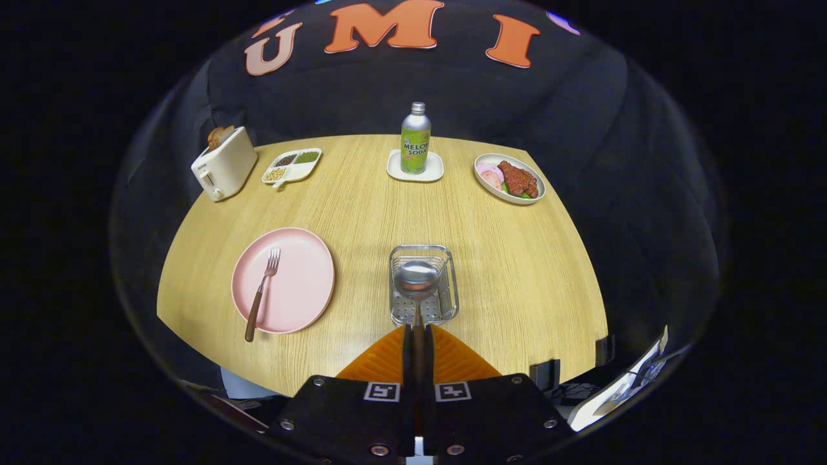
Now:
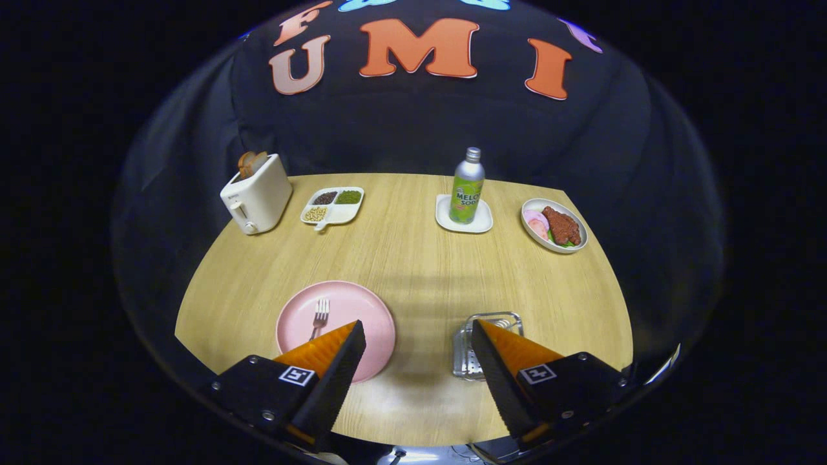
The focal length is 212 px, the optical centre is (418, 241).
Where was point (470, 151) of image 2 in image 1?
[415, 105]
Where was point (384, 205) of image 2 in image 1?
[340, 161]
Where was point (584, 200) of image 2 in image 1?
[550, 163]
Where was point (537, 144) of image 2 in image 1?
[498, 106]
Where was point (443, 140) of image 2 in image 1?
[401, 102]
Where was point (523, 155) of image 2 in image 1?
[482, 116]
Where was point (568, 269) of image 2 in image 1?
[523, 219]
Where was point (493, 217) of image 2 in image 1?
[444, 168]
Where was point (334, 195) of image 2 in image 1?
[294, 157]
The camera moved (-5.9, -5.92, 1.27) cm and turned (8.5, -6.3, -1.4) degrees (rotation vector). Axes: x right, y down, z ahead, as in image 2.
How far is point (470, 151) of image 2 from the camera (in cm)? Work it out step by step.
In image 1: (415, 105)
Lens distortion: too large to triangulate
Depth ≈ 34.7 cm
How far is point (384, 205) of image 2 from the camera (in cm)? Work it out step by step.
In image 1: (340, 161)
Lens distortion: too large to triangulate
Depth ≈ 53.1 cm
